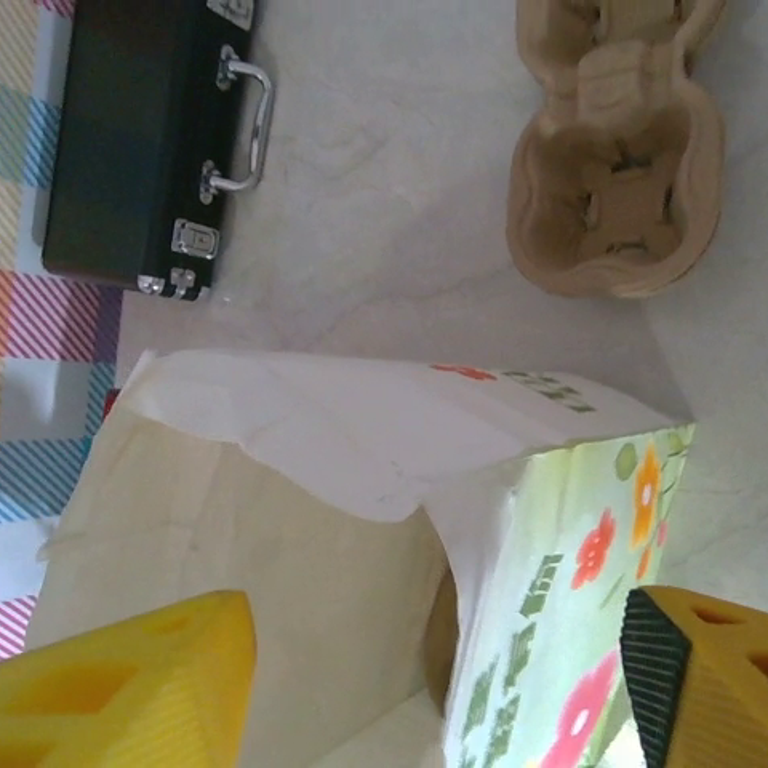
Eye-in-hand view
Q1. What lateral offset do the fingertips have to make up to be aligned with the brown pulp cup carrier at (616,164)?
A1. For the brown pulp cup carrier at (616,164): 3.9 in to the right.

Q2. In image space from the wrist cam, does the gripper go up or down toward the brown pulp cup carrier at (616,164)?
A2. The answer is up.

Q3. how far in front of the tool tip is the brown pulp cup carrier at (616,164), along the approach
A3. About 11.6 in along the axis.

